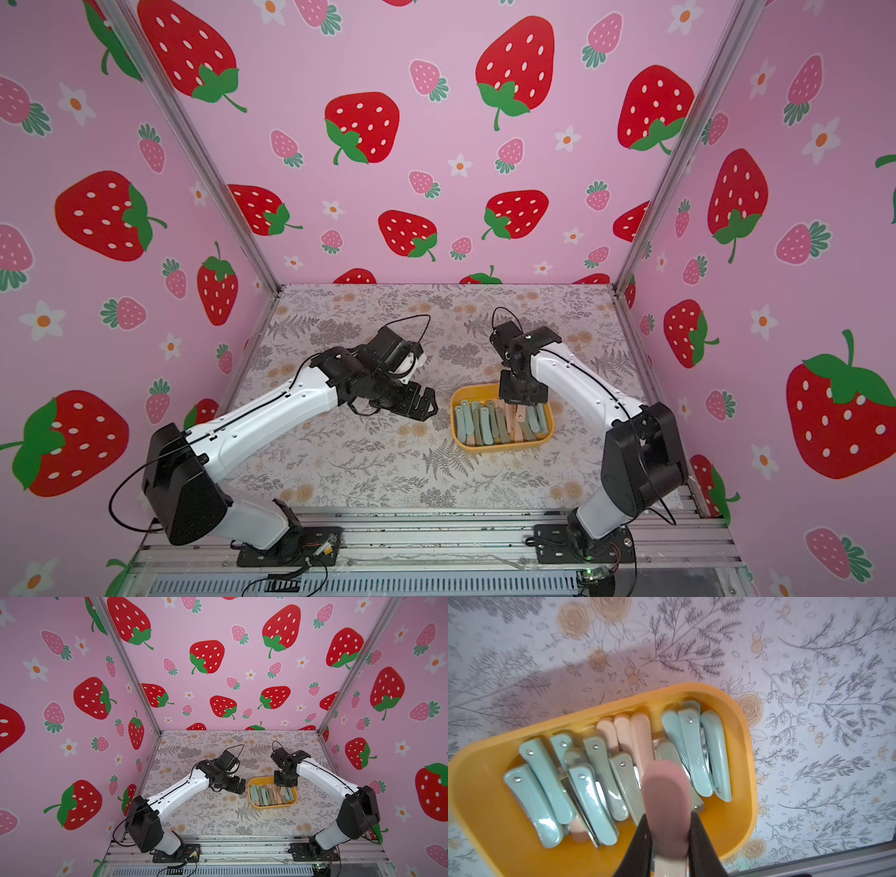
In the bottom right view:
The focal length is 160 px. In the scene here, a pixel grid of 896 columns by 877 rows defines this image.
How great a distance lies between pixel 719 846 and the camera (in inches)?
6.39

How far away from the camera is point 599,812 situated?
17.1cm

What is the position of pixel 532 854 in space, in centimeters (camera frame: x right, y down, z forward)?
(-14.8, 11.8, 16.8)

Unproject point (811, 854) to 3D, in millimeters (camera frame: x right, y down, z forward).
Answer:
(228, 176, 251)

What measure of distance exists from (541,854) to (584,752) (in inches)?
4.59

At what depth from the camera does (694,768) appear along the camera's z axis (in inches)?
6.92

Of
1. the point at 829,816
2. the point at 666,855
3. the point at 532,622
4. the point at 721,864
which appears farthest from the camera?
the point at 829,816

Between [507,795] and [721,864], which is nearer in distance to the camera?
[721,864]

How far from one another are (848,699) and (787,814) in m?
0.160

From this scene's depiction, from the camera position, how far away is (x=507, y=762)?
15.8cm

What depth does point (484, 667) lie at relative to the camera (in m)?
0.155

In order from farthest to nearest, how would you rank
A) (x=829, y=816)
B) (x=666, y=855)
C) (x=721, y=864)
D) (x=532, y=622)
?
(x=829, y=816)
(x=532, y=622)
(x=666, y=855)
(x=721, y=864)

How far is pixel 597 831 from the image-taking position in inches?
6.96

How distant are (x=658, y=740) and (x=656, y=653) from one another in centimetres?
8.6

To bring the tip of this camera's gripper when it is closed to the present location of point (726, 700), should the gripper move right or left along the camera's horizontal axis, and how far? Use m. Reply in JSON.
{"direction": "right", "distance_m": 0.041}

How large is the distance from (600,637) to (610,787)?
147 mm

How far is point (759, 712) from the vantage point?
7.40 inches

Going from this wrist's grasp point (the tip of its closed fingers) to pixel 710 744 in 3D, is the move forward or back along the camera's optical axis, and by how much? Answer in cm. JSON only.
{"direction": "forward", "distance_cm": 6.7}

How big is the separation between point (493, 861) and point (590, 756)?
0.385 feet

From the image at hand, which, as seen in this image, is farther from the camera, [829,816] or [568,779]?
[829,816]

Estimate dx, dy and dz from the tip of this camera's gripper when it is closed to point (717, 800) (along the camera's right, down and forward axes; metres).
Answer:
(0.057, 0.022, 0.095)

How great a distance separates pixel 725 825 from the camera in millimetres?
172

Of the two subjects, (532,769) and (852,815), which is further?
(852,815)

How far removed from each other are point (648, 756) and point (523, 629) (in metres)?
0.166

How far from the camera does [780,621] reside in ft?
0.542

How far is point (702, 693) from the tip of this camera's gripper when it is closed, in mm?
86

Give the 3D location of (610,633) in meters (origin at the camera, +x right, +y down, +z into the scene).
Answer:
(-0.059, -0.095, 0.156)
